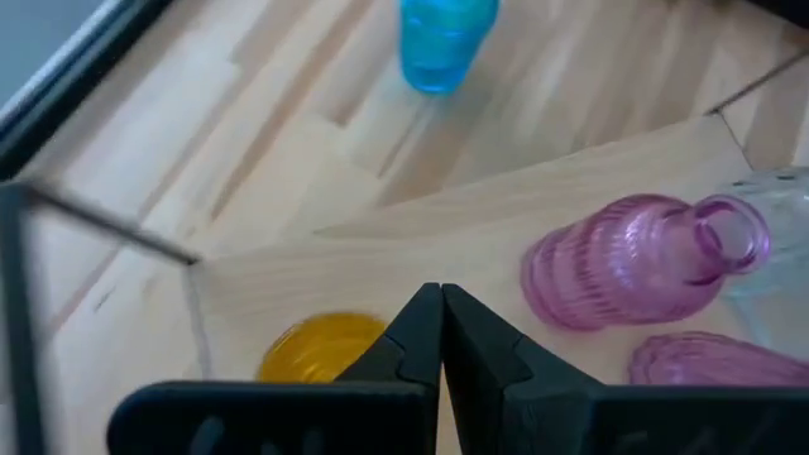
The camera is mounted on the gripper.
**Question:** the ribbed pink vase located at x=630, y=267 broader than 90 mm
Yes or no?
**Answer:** no

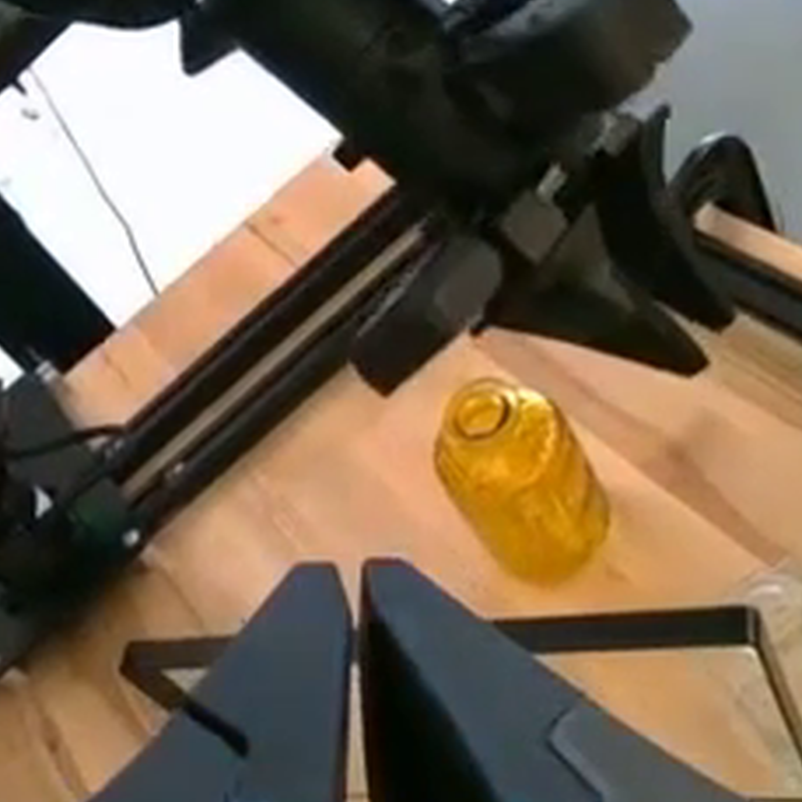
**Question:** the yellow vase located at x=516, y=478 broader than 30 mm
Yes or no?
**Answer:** yes

